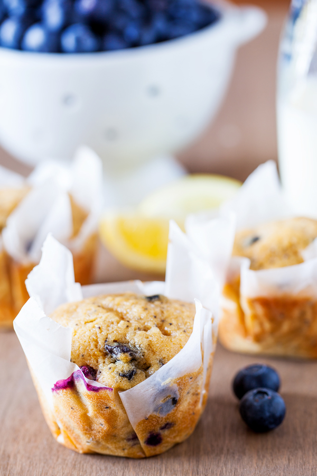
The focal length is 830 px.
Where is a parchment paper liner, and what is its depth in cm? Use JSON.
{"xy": [151, 396], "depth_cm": 27.6}
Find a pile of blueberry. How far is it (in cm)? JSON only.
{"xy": [259, 397], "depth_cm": 30.0}
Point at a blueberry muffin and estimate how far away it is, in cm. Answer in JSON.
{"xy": [120, 367], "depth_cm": 27.7}
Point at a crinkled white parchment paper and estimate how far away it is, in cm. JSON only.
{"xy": [64, 289], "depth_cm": 31.3}
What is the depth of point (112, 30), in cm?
40.3
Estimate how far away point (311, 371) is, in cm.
33.6
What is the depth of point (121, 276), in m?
0.411
